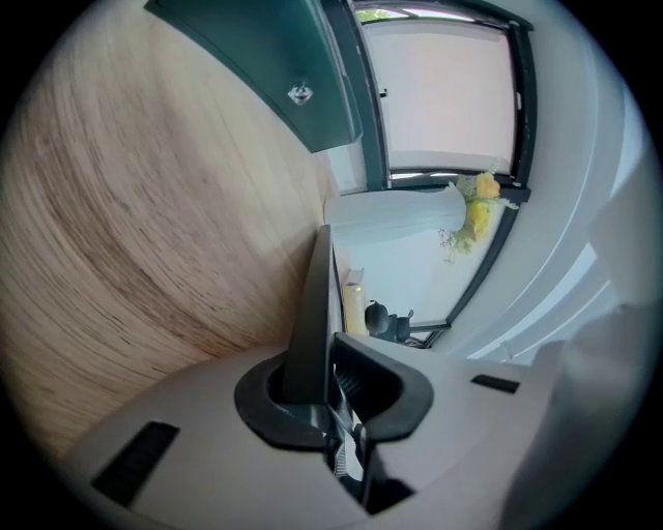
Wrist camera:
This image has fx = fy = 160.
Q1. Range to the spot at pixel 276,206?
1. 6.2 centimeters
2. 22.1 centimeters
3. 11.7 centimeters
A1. 3

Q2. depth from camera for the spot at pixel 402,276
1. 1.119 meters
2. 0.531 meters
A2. 1

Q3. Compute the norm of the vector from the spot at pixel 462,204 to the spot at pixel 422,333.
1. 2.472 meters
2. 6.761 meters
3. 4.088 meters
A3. 1

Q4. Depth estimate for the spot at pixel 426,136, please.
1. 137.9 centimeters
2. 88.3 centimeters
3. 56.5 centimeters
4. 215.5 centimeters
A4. 3

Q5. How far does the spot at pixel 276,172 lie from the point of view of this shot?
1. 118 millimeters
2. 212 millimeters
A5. 1

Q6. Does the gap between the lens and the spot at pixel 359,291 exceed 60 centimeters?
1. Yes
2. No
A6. 2

